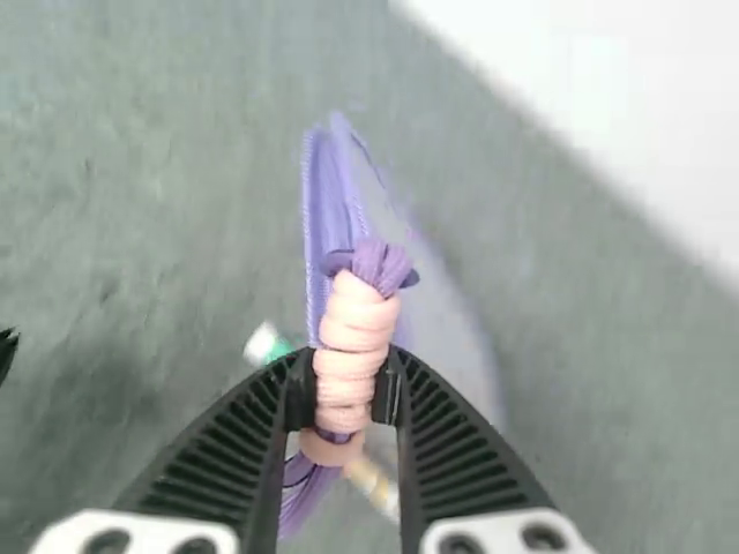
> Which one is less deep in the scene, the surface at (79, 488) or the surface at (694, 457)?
surface at (79, 488)
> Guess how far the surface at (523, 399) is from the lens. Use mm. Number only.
358
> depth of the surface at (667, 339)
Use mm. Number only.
401
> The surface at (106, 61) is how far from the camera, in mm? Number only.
375
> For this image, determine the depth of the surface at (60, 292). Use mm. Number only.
316
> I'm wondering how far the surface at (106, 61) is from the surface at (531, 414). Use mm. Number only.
390
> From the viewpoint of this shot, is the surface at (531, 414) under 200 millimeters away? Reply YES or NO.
NO
